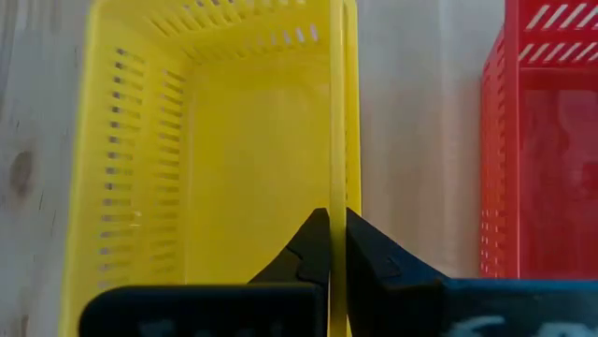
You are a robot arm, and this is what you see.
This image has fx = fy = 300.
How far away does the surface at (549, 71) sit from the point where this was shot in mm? 169 millimetres.
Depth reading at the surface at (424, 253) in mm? 171 millimetres.
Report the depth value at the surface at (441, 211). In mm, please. 172 millimetres.
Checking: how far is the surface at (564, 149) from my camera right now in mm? 165 millimetres.
